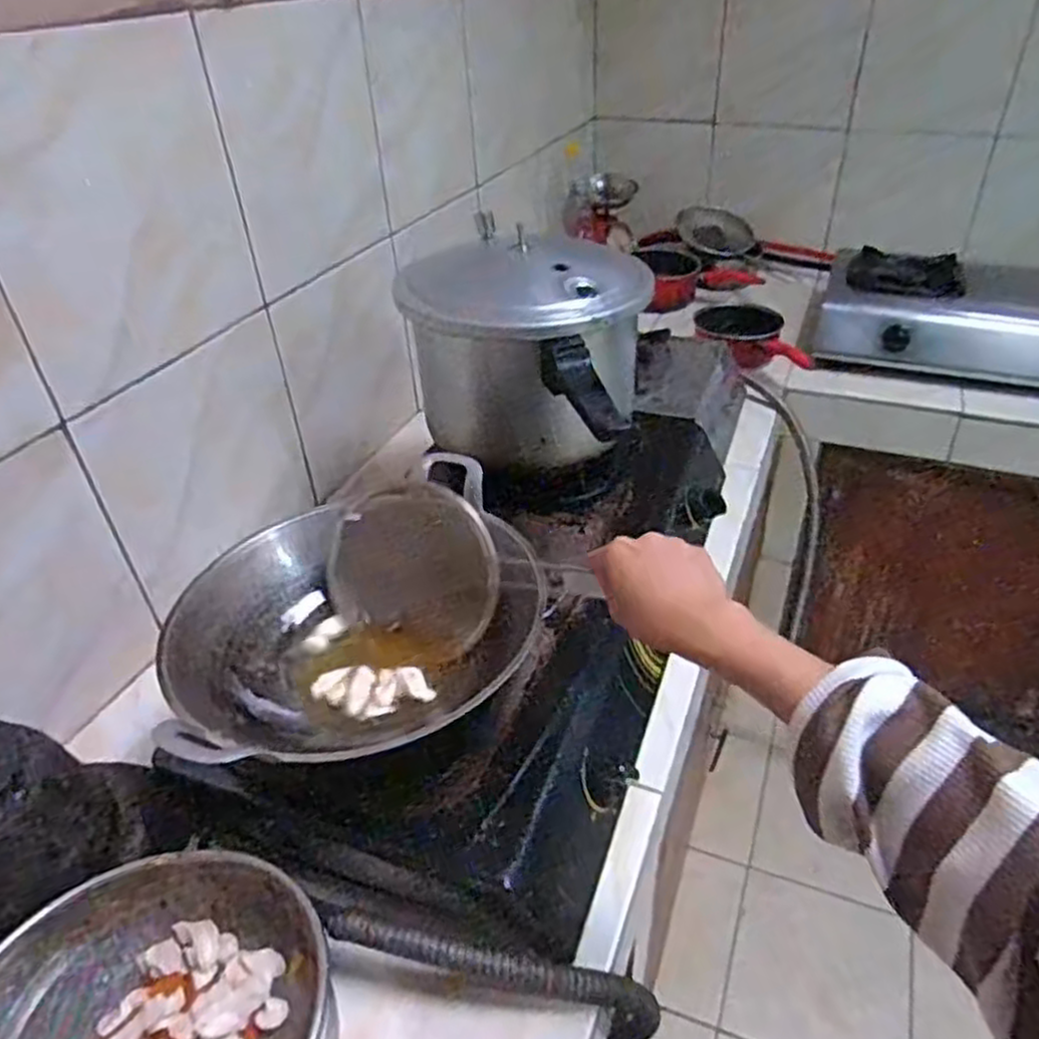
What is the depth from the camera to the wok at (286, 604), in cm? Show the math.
Edge pixels: (157, 747), (542, 574)
True size parallel to the image plane ≈ 35.5 cm
Apparent size = √((542 - 157)² + (747 - 574)²) = 422 px
Focal length ≈ 760 px
Distance = focal length · true size / apparent size = 760 · 35.5 / 422 = 63.9 cm
